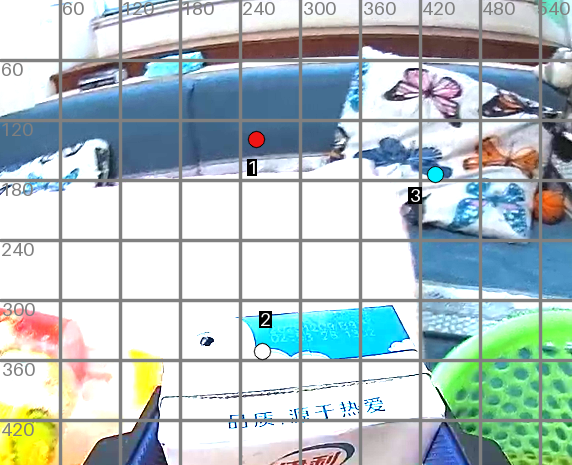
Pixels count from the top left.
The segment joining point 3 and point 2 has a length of 42 inches.
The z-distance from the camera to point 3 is 43 inches.
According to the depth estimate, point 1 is 52 inches from the camera.
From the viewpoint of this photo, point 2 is 4 inches away.
